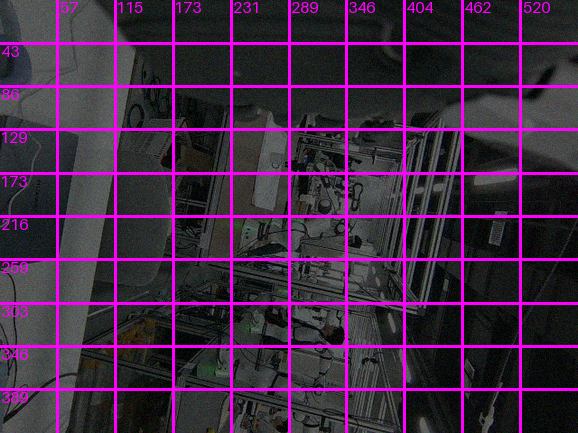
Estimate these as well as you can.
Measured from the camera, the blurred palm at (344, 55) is 3.7 inches away.
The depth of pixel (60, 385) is 40.9 inches.
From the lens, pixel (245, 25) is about 3.5 inches away.
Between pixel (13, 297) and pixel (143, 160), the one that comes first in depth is pixel (13, 297).
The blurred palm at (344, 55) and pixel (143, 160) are 45.2 inches apart.
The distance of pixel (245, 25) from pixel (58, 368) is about 45.9 inches.
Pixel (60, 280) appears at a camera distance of 39.2 inches.
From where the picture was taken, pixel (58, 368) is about 40.3 inches away.
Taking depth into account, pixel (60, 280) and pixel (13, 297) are 3.9 inches apart.
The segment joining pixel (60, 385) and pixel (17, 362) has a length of 5.2 inches.
